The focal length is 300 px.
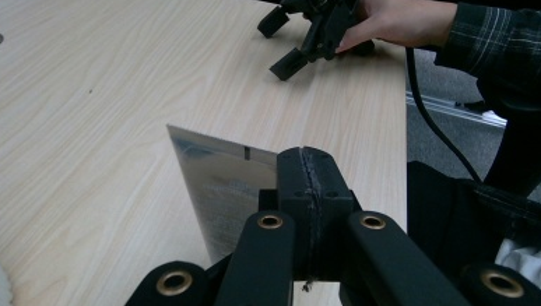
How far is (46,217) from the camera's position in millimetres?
239

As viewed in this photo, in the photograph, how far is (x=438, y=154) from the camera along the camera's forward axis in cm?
120.4

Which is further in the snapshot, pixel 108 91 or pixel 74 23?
pixel 74 23

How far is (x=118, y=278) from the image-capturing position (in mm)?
214

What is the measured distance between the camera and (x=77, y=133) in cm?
29.5

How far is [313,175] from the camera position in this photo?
0.092 metres

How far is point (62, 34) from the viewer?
0.398 metres

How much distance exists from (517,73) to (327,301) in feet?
1.067

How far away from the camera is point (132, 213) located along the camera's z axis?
9.67 inches

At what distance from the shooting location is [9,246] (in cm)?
22.4

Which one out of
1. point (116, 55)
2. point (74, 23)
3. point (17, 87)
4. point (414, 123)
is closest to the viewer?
point (17, 87)

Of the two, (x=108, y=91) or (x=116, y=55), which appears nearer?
(x=108, y=91)

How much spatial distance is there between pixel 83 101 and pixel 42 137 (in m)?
0.055

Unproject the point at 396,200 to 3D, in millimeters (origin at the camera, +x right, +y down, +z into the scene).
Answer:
(113, 43, 271)

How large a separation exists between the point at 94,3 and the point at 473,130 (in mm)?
1410

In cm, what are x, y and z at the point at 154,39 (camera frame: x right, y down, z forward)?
(-15.4, -15.0, 40.3)

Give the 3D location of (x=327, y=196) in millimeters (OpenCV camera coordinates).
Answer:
(15, 12, 81)

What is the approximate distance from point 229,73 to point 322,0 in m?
0.134

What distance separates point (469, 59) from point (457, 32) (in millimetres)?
34

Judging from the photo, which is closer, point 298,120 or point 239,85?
point 298,120

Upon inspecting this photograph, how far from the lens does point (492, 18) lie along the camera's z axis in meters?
0.326

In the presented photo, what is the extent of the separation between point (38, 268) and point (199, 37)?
32.1cm

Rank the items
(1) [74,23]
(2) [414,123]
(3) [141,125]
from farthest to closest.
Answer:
(2) [414,123]
(1) [74,23]
(3) [141,125]
